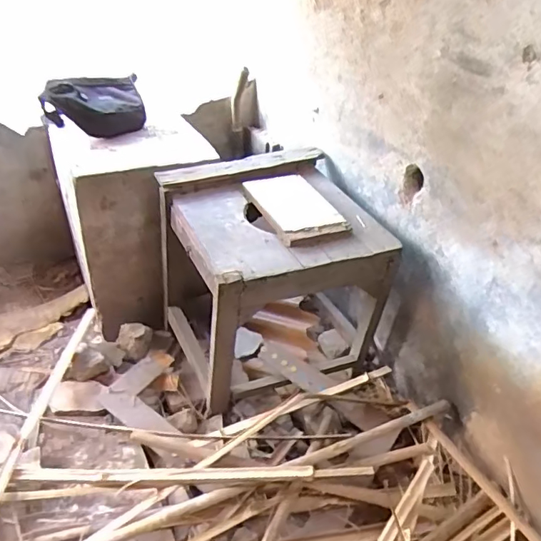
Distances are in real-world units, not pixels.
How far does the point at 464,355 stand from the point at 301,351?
0.452 metres

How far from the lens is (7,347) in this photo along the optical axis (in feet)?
4.206

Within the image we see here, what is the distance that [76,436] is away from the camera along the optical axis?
1.112m

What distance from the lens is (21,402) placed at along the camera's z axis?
1164 mm

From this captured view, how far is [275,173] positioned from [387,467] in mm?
743

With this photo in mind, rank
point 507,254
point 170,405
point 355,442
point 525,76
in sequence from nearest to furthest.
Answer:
point 525,76 < point 507,254 < point 355,442 < point 170,405

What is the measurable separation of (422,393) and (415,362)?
0.080 m

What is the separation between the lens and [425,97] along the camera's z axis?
101.8cm

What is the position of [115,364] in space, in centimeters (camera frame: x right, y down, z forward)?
(-40.6, 24.5, 130.8)

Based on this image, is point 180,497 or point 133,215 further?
point 133,215

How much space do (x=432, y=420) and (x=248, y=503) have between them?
0.450 metres

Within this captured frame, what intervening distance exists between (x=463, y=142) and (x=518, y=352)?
412mm

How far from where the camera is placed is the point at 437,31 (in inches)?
36.57

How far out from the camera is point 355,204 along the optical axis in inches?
48.11

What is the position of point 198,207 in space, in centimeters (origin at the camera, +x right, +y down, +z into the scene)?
(-16.8, -14.6, 115.7)

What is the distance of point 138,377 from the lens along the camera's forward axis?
1195mm

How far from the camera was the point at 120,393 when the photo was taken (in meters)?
1.159

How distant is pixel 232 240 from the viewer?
41.64 inches

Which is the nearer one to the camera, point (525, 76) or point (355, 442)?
point (525, 76)

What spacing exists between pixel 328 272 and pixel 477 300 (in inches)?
11.90

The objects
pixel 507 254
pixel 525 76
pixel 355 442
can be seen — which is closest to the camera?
pixel 525 76

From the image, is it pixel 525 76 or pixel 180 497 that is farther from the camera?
pixel 180 497

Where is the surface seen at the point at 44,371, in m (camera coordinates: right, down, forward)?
(-0.568, 0.254, 1.257)
